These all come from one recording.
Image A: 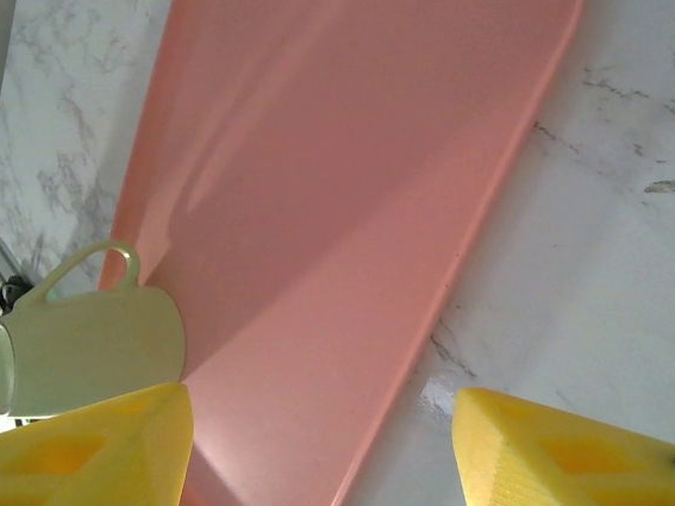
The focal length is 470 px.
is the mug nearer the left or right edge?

left

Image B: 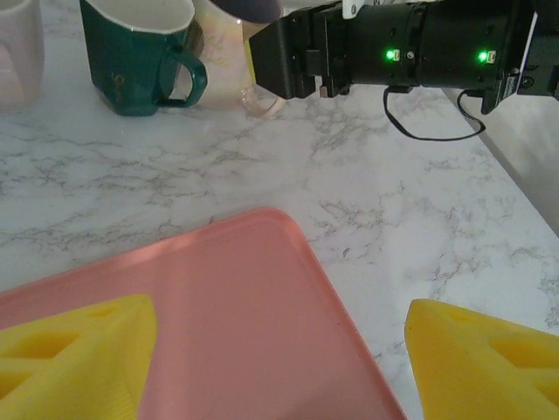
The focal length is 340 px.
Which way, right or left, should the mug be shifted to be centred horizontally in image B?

right

